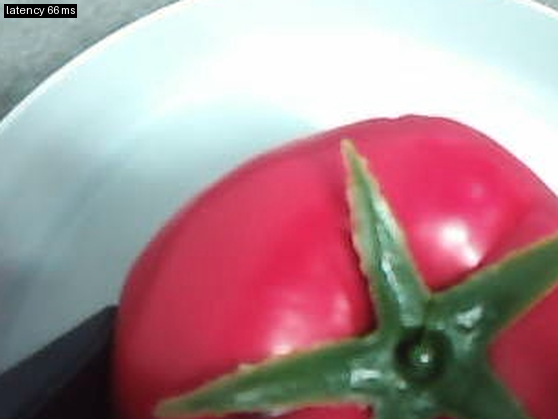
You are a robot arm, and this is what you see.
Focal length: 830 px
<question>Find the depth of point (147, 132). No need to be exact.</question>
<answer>7 inches</answer>
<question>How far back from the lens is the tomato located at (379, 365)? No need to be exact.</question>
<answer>4 inches</answer>
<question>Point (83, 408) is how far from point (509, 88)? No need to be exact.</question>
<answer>5 inches</answer>
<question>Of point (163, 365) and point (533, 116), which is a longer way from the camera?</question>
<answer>point (533, 116)</answer>
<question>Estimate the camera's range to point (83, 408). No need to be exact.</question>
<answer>4 inches</answer>
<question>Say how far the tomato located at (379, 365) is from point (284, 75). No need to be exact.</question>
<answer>4 inches</answer>
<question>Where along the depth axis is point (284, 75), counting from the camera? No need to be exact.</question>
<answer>8 inches</answer>
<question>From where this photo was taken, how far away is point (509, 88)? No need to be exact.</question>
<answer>8 inches</answer>
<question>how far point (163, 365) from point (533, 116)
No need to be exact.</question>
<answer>5 inches</answer>
